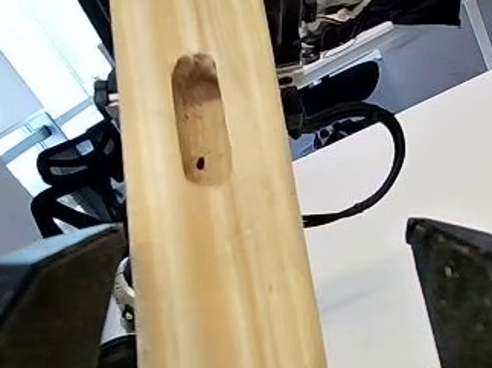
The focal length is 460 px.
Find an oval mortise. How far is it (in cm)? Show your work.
Position in the image: (201, 114)
Edges: (175, 124), (224, 116)
Apparent size = √((224 - 175)² + (124 - 116)²) = 50 px
True size ≈ 1.2 cm
Distance = focal length × true size / apparent size = 460 × 1.2 / 50 = 11.0 cm
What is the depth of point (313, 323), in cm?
9.5
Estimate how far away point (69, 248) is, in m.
0.078
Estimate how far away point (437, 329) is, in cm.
8.8
